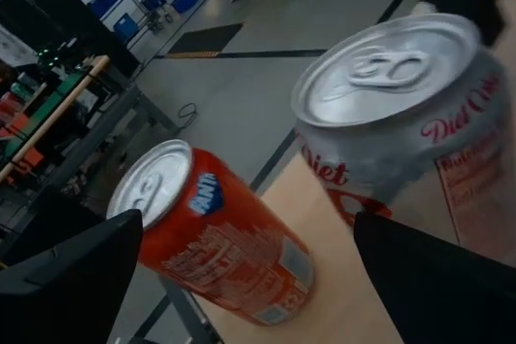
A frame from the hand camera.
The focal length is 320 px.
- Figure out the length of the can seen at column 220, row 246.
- It's about 0.126 m long.
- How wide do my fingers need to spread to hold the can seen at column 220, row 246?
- Just about 0.057 m.
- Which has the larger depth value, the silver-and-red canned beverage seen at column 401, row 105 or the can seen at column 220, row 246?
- Farther: the can
